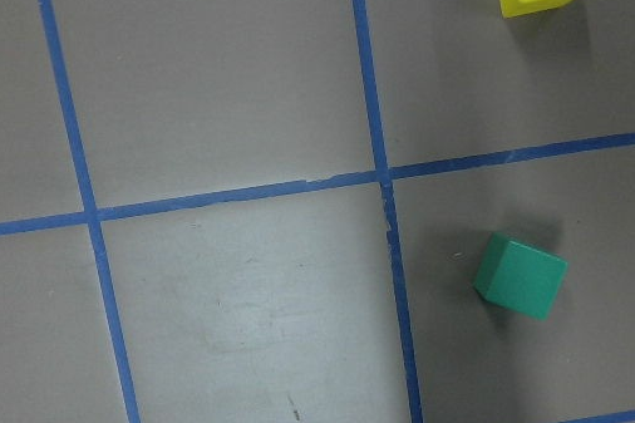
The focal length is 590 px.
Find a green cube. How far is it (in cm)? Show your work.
Location: (520, 276)
Endpoints: (482, 262), (556, 292)
Apparent size = √((556 − 482)² + (292 − 262)²) = 80 px
Physical size ≈ 6.1 cm
Distance from the camera = focal length × physical size ÷ apparent size = 590 × 6.1 ÷ 80 = 45.0 cm
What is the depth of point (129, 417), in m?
0.513
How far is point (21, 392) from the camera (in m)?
0.505
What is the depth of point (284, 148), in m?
0.468
